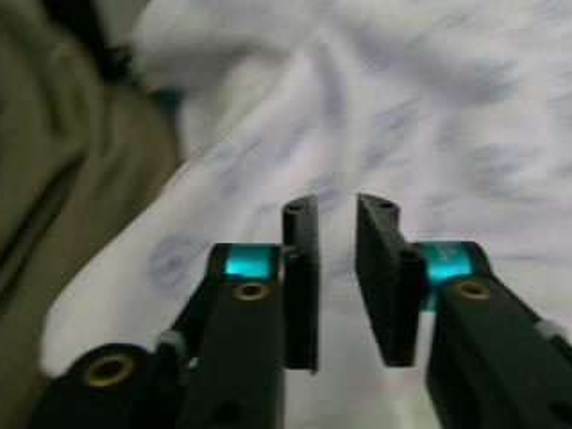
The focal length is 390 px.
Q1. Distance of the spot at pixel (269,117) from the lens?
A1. about 21.2 centimeters

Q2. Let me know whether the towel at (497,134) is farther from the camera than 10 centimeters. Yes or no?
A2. yes

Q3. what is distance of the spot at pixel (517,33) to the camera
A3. about 23.7 centimeters

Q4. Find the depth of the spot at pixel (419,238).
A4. about 16.4 centimeters

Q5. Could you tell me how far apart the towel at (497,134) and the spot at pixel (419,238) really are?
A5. about 7.6 centimeters

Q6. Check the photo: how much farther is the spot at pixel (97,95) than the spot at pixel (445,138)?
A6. about 8.8 centimeters

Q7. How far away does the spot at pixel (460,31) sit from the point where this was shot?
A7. about 24.7 centimeters

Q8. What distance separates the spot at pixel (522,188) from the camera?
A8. about 17.2 centimeters

